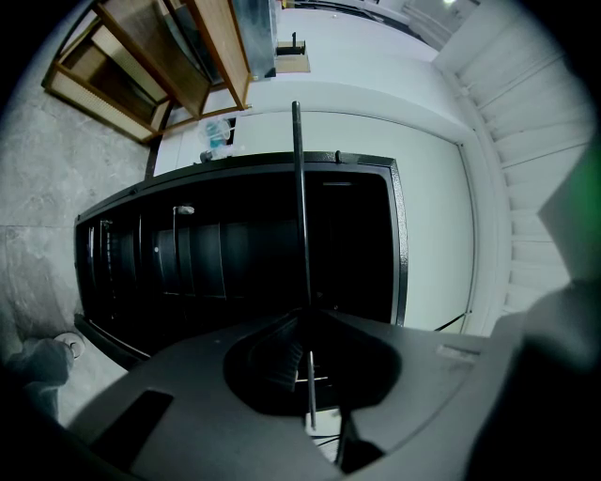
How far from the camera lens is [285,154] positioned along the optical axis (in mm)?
195

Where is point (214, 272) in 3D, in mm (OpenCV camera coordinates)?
(-321, 122, 467)

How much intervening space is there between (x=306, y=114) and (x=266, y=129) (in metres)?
0.29

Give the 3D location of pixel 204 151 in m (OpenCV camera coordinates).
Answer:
(-0.530, -0.479, 0.607)

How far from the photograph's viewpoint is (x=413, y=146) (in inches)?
31.17

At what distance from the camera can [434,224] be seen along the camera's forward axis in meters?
0.81

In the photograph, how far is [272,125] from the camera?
0.74 metres

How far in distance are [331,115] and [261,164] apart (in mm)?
951

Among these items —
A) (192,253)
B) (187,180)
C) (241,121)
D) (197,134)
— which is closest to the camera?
(187,180)

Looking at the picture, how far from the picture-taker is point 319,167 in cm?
19.9

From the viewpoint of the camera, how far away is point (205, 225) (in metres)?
0.47

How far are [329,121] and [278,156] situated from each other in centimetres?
88.1

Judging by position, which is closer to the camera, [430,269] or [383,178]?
[383,178]

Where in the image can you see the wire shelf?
[300, 235]

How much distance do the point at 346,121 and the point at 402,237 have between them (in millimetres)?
974

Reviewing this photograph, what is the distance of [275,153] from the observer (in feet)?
0.64

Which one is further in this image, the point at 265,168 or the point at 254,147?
the point at 254,147

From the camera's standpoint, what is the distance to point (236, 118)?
28.70 inches
